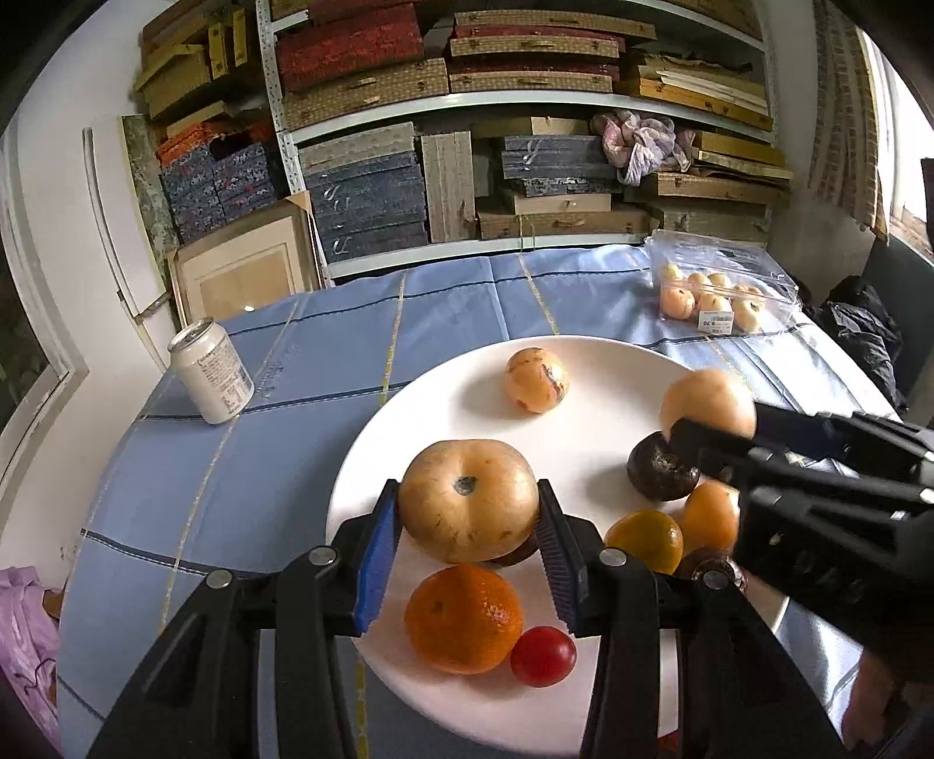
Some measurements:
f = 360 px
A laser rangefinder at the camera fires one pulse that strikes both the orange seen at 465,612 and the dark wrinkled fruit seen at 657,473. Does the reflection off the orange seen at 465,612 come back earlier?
yes

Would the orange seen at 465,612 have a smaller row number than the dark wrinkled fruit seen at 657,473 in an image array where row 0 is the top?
no

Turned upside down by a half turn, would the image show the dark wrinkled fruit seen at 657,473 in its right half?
no

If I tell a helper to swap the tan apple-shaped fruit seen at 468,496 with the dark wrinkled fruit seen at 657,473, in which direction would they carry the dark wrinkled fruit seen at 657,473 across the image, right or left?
left

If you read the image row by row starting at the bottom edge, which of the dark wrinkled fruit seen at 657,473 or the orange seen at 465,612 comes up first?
the orange

